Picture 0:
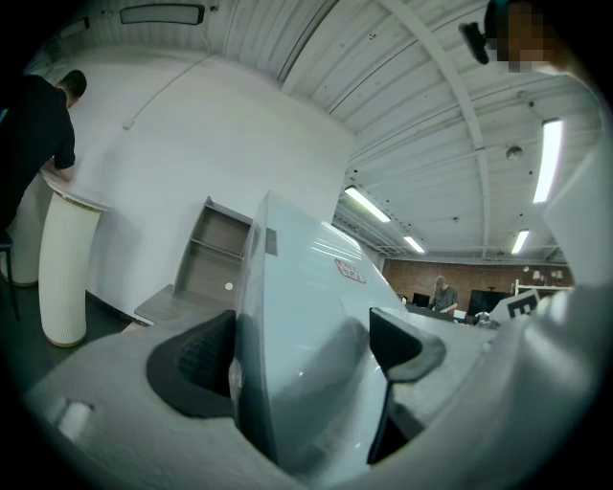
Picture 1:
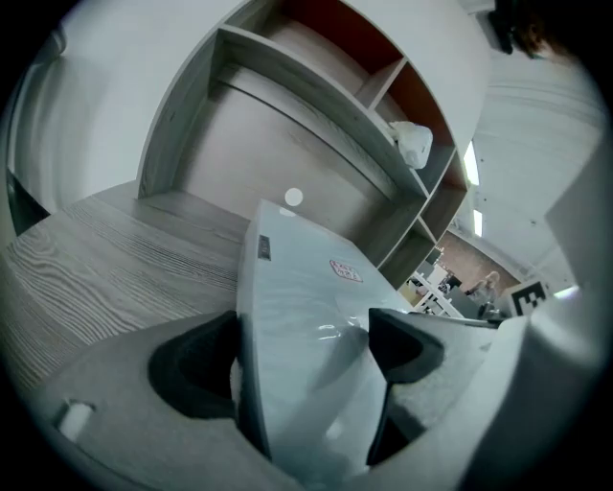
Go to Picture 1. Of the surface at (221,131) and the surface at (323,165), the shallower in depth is the surface at (221,131).
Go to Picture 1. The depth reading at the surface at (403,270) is 0.6 m.
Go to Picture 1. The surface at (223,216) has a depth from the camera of 0.3 m.
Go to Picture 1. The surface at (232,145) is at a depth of 0.3 m.
